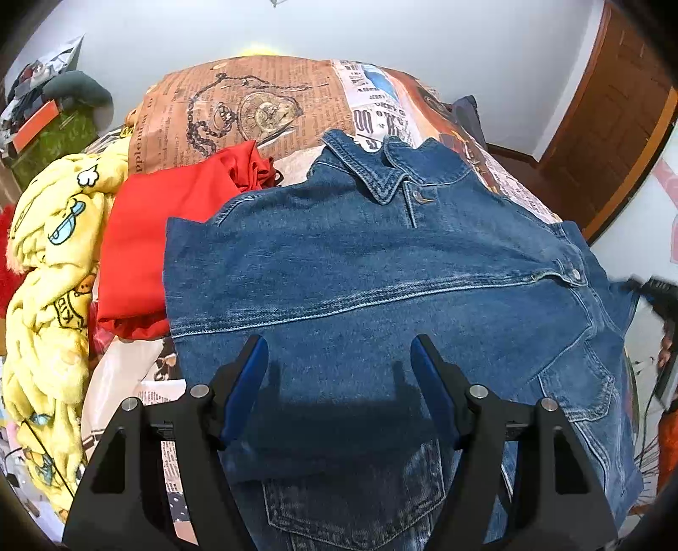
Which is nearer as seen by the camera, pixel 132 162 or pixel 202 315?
pixel 202 315

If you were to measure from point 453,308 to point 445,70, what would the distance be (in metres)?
1.489

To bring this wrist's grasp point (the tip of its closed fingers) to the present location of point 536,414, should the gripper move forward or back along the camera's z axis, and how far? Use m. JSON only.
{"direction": "back", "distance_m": 0.074}

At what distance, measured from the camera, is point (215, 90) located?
0.345 metres

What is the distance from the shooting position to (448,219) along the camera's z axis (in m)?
0.235

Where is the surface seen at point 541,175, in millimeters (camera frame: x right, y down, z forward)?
(1616, -780, 1511)

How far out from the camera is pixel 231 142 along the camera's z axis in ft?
1.227

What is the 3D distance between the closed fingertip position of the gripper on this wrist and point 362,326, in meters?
0.043

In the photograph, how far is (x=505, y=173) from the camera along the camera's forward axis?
16.93 inches

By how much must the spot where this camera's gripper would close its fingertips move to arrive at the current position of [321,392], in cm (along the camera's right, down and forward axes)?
(-1.0, 3.6, 1.4)

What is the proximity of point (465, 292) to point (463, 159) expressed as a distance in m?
0.353

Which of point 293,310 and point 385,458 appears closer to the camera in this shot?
point 385,458

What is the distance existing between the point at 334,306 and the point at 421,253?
85mm

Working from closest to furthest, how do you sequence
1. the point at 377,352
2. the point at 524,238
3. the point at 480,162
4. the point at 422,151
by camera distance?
1. the point at 377,352
2. the point at 524,238
3. the point at 422,151
4. the point at 480,162

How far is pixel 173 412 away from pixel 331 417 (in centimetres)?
9.7

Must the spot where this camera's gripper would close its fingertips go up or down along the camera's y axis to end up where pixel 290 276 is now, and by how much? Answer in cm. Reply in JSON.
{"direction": "up", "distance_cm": 3.2}

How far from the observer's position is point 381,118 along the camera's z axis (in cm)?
37.2

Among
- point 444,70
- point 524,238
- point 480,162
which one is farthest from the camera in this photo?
point 444,70

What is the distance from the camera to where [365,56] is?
94.3 centimetres

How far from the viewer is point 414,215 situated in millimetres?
227

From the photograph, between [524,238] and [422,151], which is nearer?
[524,238]

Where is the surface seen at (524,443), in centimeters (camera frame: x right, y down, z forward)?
(6.0, 5.5, 5.4)

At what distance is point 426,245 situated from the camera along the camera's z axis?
21.1cm

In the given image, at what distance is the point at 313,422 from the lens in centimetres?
13.5

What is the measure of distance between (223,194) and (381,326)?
0.653 feet

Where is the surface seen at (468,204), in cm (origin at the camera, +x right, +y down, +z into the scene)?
(14.1, -7.5, 25.4)

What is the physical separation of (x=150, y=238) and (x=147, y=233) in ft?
0.039
